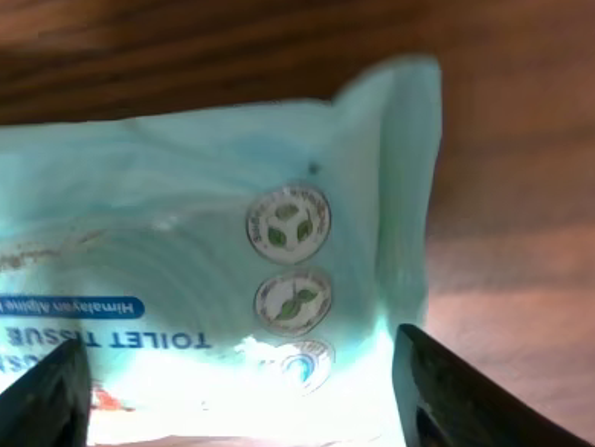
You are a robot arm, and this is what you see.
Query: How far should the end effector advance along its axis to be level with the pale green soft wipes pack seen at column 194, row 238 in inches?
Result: 0.2 in
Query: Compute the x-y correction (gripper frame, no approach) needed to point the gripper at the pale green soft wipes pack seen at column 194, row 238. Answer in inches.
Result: 0.2 in to the left, 1.1 in up
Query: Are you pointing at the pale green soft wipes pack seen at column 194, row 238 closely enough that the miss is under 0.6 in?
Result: no
